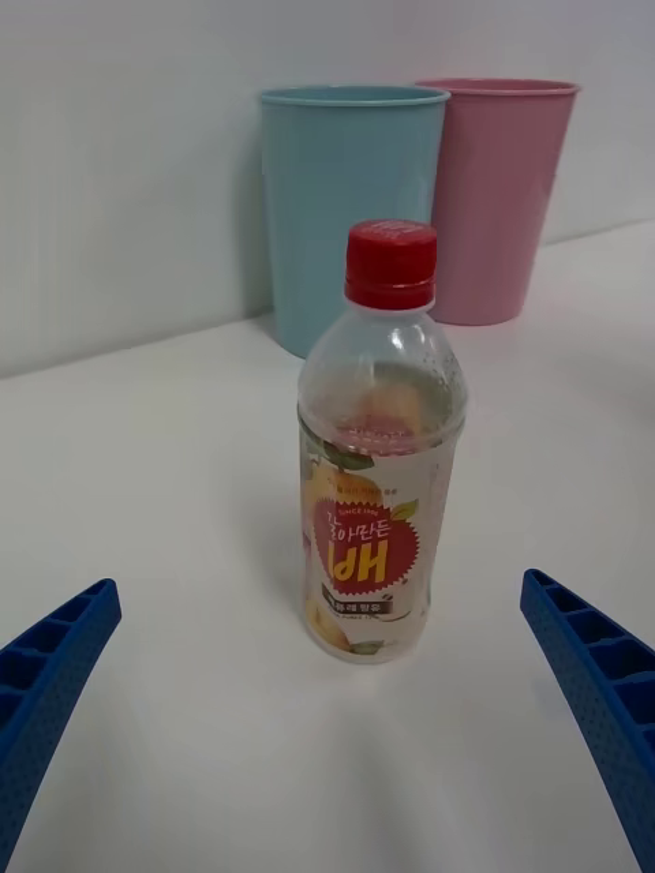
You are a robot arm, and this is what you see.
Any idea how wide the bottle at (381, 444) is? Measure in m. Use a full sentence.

The physical width of the bottle at (381, 444) comes out to 0.061m.

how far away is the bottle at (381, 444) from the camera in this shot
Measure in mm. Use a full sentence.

The bottle at (381, 444) sits 193mm from the camera.

